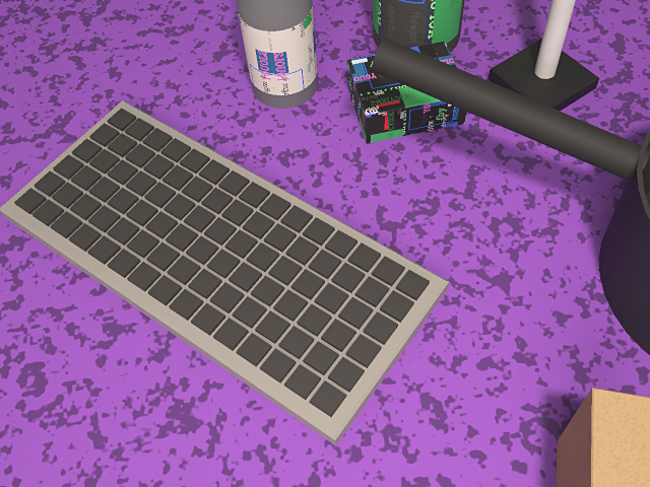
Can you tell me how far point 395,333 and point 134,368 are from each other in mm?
169

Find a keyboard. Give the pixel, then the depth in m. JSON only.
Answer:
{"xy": [231, 265], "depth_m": 0.497}

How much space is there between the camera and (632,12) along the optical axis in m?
0.639

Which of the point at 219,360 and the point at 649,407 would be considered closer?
the point at 649,407

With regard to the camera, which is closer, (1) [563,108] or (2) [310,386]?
(2) [310,386]

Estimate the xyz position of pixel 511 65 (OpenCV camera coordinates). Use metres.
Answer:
(0.148, -0.142, 0.590)

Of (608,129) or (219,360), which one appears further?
(608,129)

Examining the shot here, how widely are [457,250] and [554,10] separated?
186 mm

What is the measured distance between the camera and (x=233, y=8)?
668mm

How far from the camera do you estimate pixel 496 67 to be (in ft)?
1.935

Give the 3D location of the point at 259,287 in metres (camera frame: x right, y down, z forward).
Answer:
(-0.043, 0.029, 0.487)

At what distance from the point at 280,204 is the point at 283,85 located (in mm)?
109

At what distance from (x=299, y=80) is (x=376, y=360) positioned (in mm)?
238

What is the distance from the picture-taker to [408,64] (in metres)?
0.448

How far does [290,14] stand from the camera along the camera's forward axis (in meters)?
0.523

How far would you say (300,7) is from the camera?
52.4cm

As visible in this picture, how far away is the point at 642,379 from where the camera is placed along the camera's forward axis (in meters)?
0.456

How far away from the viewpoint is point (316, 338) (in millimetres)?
468
